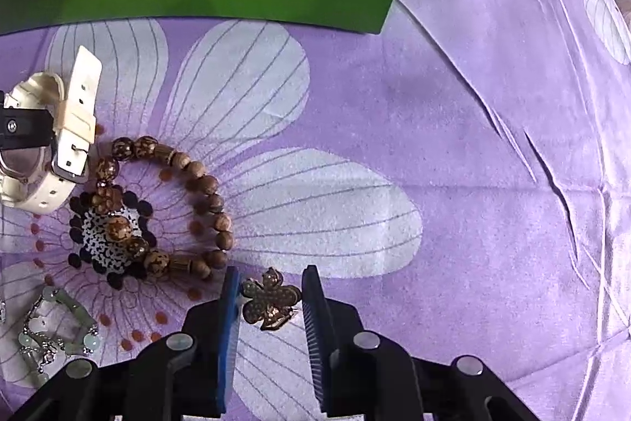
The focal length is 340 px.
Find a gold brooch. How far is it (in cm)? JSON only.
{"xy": [274, 300], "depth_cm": 12.2}
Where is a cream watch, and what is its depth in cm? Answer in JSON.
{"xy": [44, 188], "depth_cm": 12.0}
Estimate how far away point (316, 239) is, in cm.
13.9
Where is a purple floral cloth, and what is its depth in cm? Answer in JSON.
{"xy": [465, 168], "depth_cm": 14.1}
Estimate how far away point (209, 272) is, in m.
0.134
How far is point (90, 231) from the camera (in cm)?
14.3
